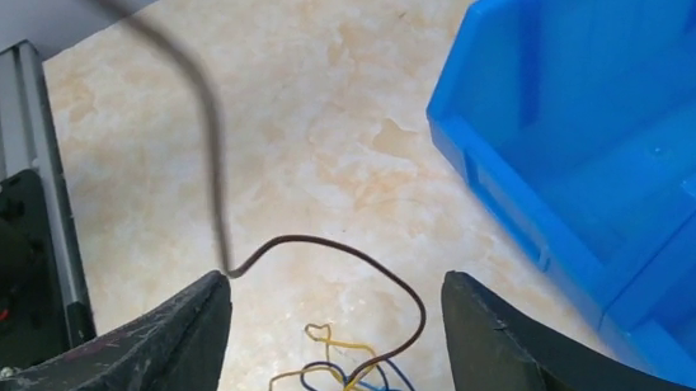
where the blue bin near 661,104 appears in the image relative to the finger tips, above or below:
above
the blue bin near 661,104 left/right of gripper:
right
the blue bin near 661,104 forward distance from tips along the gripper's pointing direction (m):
0.20
